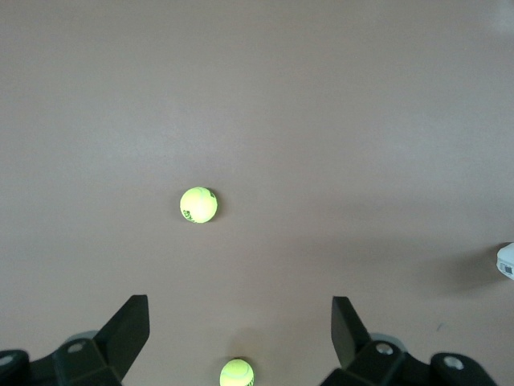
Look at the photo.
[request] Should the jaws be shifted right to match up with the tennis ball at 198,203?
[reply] No.
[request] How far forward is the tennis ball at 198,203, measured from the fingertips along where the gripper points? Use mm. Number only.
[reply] 400
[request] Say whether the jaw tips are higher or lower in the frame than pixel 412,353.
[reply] Higher.
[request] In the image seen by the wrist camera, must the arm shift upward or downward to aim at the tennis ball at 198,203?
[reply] up
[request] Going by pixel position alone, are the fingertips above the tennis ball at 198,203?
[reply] No.
